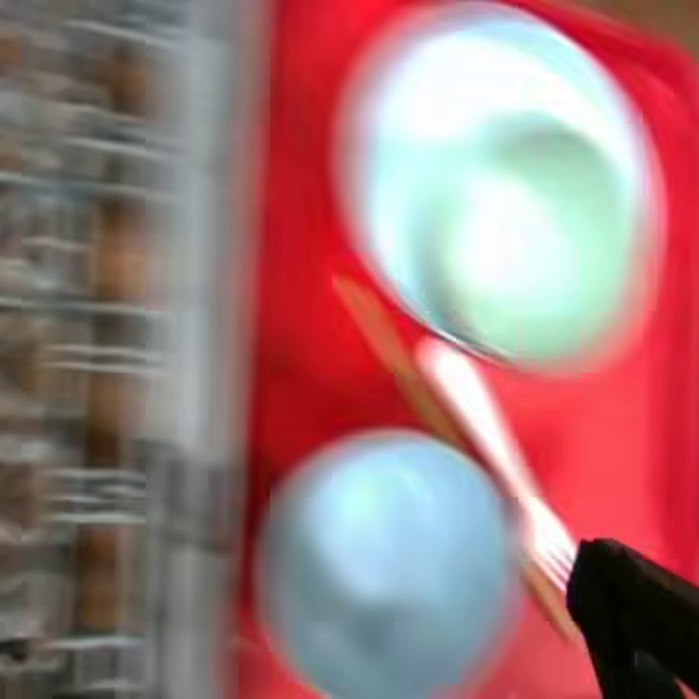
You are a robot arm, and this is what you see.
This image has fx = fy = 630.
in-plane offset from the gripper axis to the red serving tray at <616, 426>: Right by 20.5 cm; down by 13.1 cm.
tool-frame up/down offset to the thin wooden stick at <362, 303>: Down by 4.9 cm.
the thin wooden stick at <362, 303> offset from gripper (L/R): Right by 4.7 cm.
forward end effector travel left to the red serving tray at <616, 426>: 24.4 cm.
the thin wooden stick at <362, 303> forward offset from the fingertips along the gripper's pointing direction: 23.2 cm.
